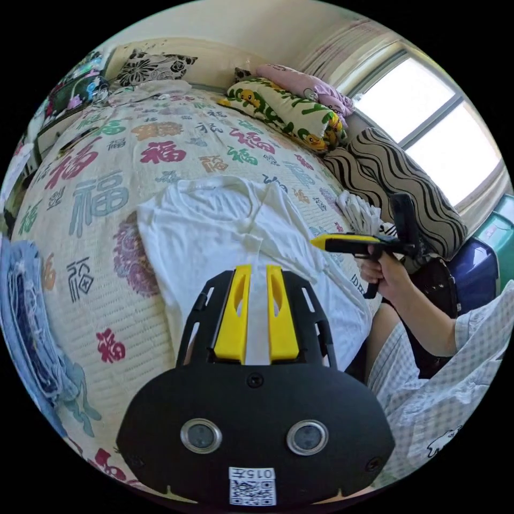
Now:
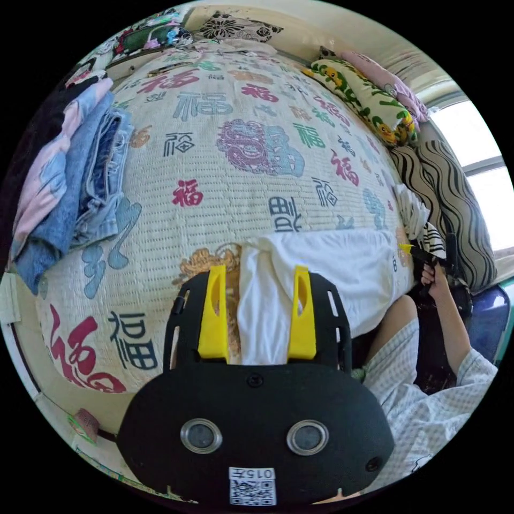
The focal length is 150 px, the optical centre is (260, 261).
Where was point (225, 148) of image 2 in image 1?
[125, 271]
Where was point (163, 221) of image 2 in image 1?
[106, 379]
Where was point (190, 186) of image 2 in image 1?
[108, 337]
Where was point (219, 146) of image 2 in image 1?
[118, 271]
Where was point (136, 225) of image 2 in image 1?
[88, 385]
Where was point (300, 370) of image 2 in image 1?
on the gripper
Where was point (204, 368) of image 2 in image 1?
on the gripper
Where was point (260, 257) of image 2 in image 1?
hidden
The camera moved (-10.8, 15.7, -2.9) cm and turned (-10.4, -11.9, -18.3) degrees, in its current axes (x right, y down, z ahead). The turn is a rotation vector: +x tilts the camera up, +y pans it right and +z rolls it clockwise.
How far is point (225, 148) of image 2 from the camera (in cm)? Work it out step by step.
Same point in image 1: (125, 271)
Lens distortion: too large to triangulate
Depth by eye: about 27.8 cm
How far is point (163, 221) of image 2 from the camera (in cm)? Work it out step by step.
Same point in image 1: (106, 379)
Lens distortion: too large to triangulate
Depth by eye: about 22.7 cm
